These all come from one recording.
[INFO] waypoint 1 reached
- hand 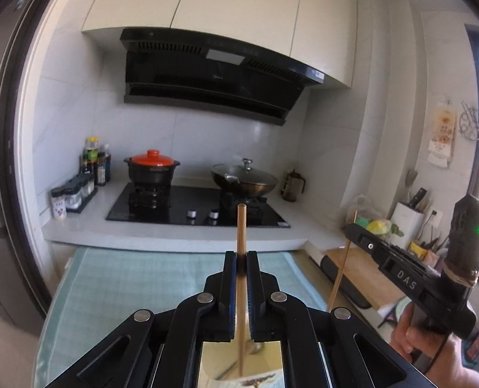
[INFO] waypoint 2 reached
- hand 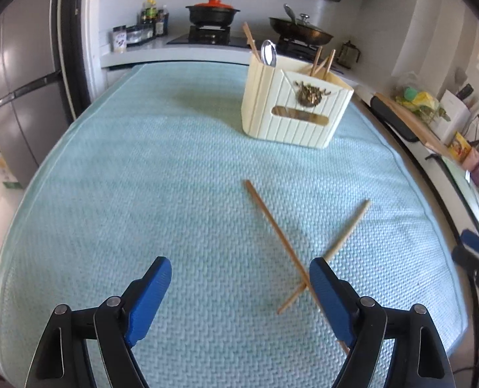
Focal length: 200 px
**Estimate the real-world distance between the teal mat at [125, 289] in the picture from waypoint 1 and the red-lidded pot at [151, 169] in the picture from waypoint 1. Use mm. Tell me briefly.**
About 476 millimetres, straight-line.

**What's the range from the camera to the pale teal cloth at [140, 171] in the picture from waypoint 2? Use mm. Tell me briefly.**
I'd say 251 millimetres.

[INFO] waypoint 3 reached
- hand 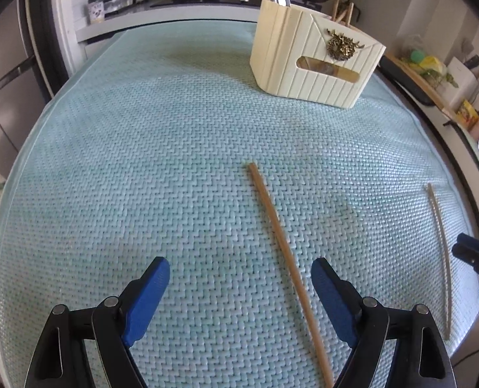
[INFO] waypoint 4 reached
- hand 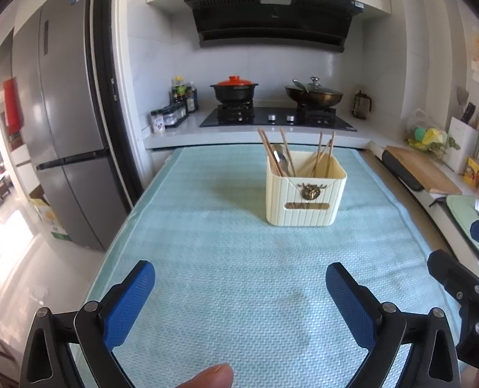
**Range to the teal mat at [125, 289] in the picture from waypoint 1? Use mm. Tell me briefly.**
About 437 millimetres from the camera.

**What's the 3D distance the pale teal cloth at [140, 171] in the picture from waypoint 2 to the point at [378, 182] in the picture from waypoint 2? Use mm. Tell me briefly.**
They're about 404 millimetres apart.

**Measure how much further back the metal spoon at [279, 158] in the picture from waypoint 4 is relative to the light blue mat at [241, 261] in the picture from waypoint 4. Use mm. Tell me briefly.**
About 86 millimetres further away.

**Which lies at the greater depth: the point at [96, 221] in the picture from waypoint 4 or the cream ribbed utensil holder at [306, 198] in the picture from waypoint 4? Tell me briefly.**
The point at [96, 221] in the picture from waypoint 4 is more distant.

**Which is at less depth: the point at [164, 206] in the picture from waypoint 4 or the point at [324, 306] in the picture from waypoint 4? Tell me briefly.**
Should be the point at [324, 306] in the picture from waypoint 4.

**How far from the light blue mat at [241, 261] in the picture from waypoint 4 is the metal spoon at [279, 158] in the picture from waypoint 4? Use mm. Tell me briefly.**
roughly 243 millimetres

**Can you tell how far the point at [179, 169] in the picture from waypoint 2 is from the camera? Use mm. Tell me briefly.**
About 262 millimetres.

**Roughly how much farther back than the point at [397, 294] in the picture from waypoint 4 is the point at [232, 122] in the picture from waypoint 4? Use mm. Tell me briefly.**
672 millimetres.

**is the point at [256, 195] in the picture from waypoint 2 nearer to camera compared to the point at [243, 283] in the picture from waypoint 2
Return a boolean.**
false

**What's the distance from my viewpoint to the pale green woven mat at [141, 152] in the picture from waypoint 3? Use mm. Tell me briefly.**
177 millimetres, roughly.

